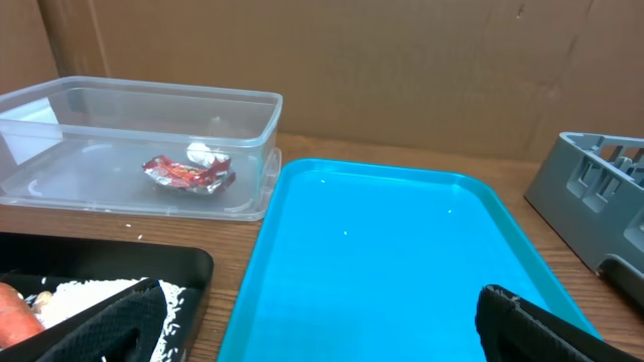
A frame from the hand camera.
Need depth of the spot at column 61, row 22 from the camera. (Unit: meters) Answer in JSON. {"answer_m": 0.554}
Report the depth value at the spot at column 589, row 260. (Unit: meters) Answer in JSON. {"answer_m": 0.367}
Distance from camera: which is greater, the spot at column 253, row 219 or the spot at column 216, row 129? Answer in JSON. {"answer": "spot at column 216, row 129"}
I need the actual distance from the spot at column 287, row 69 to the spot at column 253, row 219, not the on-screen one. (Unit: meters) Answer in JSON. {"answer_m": 0.297}
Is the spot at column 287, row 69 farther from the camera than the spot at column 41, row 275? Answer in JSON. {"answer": true}
